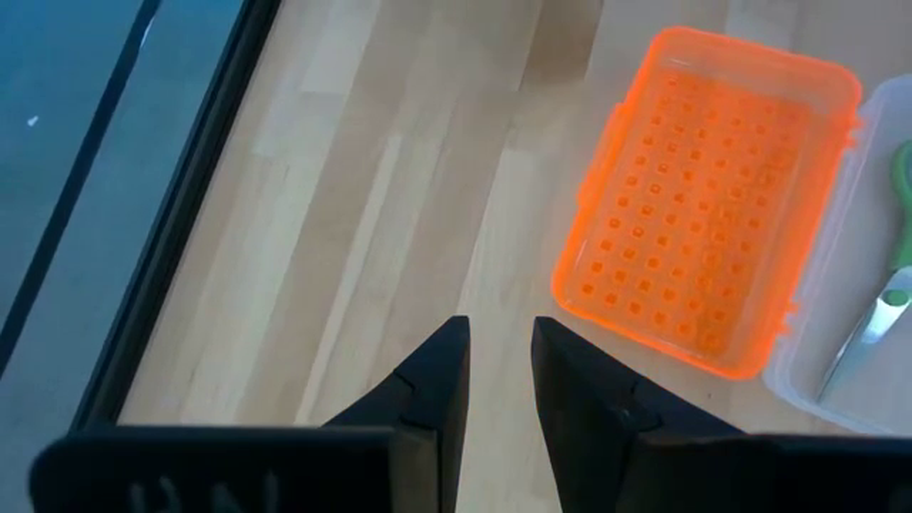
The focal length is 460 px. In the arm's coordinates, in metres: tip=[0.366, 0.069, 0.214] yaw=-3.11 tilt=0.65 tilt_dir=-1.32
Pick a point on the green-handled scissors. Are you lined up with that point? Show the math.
Green-handled scissors: at (888, 307)
Where the gripper would land if it went straight down: (527, 377)
Offset right in the image ≈ 0.226 m
Offset up in the image ≈ 0.040 m
Image right, in the arm's axes = (cos(yaw), sin(yaw)) = (cos(-3.11), sin(-3.11)) = (-1.000, -0.032)
Image up, in the arm's axes = (-sin(yaw), cos(yaw)) = (0.032, -1.000)
Move = offset right * image right + offset up * image up = 0.226 * (-1.000, -0.032) + 0.040 * (0.032, -1.000) = (-0.225, -0.047) m
New position = tip + move = (0.366, 0.069) + (-0.225, -0.047) = (0.141, 0.022) m
Distance to move = sqrt((-0.225)^2 + (-0.047)^2) = 0.230 m
Lined up (within 0.02 m)? 0.230 >= 0.02, so no
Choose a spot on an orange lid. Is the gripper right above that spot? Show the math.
Orange lid: at (704, 193)
Where the gripper would land if it went straight down: (527, 377)
Offset right in the image ≈ 0.128 m
Offset up in the image ≈ 0.122 m
Image right, in the arm's axes = (cos(yaw), sin(yaw)) = (cos(-3.11), sin(-3.11)) = (-1.000, -0.032)
Image up, in the arm's axes = (-sin(yaw), cos(yaw)) = (0.032, -1.000)
Move = offset right * image right + offset up * image up = 0.128 * (-1.000, -0.032) + 0.122 * (0.032, -1.000) = (-0.124, -0.126) m
New position = tip + move = (0.366, 0.069) + (-0.124, -0.126) = (0.242, -0.057) m
Distance to move = sqrt((-0.124)^2 + (-0.126)^2) = 0.177 m
Lined up (within 0.02 m)? 0.177 >= 0.02, so no
